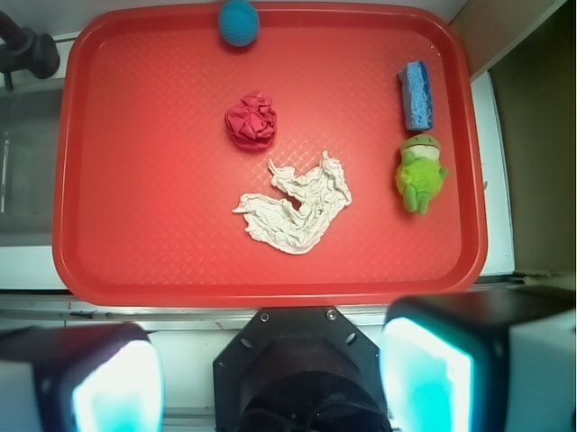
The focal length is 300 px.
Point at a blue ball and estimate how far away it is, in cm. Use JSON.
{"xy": [239, 22], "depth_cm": 30.0}
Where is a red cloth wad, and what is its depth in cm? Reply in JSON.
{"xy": [251, 120], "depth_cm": 29.6}
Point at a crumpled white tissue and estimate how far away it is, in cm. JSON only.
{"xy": [311, 220], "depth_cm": 30.7}
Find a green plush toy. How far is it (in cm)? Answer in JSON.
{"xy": [421, 172], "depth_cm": 28.9}
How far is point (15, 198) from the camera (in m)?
0.322
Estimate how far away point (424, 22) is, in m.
0.323
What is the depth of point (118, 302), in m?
0.287
